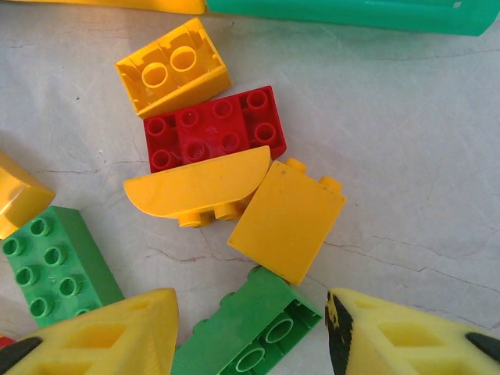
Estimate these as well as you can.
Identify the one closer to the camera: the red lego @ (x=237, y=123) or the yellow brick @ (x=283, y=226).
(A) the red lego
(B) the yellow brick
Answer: (B)
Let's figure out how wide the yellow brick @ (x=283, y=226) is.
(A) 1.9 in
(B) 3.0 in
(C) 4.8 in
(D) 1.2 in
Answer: (D)
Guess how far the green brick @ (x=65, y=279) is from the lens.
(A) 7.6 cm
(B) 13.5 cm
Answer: (B)
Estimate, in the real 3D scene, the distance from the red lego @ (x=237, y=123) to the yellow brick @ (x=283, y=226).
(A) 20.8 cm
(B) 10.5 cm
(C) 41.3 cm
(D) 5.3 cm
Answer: (D)
